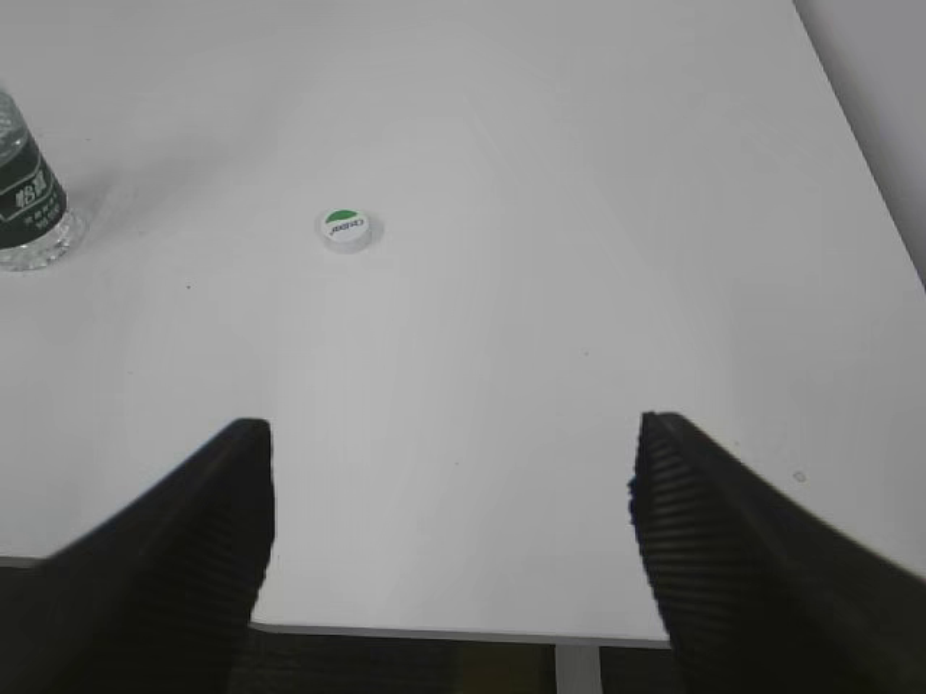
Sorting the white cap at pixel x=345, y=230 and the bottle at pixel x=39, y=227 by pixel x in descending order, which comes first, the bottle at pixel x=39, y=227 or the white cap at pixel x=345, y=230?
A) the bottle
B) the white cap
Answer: B
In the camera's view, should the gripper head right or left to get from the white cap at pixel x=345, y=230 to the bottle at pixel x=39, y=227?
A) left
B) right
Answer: A
